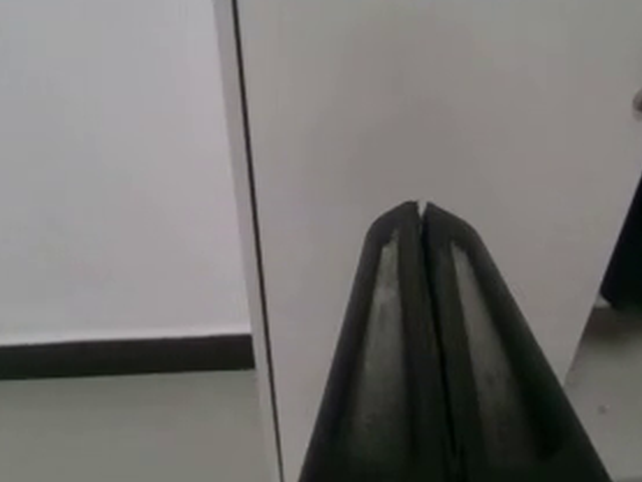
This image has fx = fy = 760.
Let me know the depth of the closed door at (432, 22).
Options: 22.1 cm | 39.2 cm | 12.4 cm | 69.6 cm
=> 39.2 cm
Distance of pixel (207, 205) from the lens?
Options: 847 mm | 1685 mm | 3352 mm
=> 847 mm
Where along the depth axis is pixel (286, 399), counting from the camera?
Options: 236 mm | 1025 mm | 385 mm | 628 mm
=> 628 mm
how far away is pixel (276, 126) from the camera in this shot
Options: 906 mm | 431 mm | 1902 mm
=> 431 mm
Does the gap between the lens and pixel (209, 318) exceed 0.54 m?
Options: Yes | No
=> Yes
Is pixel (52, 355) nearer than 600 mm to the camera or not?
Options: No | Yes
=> No
